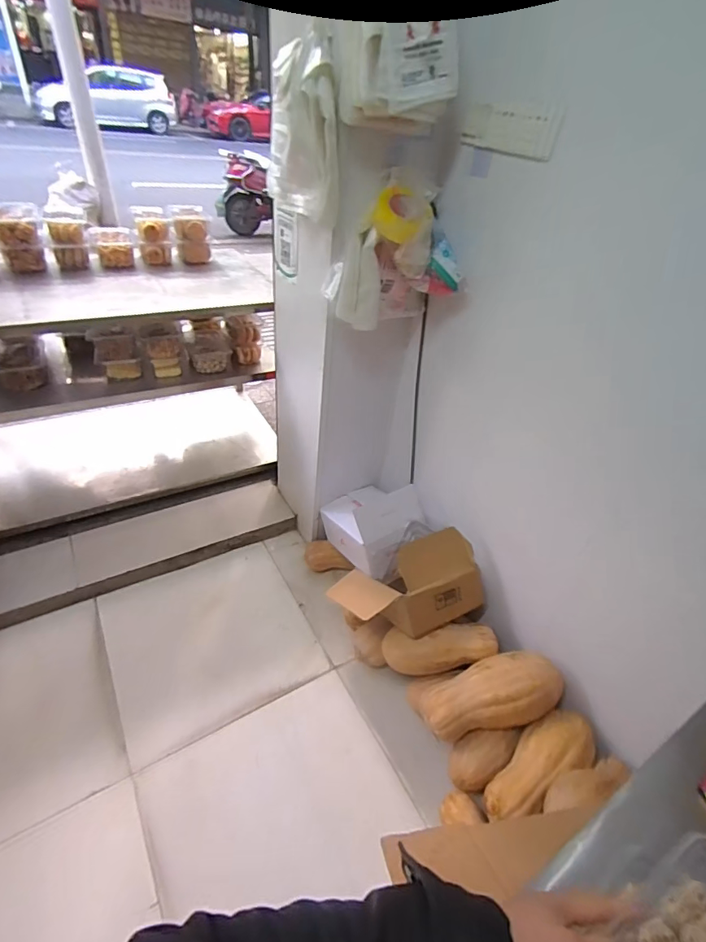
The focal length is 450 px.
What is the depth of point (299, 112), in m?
0.917
